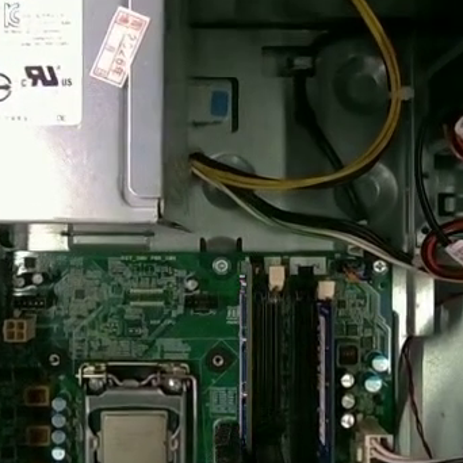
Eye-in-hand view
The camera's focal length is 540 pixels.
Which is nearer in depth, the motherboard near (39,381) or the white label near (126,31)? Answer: The white label.
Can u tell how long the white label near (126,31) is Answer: 0.015 m.
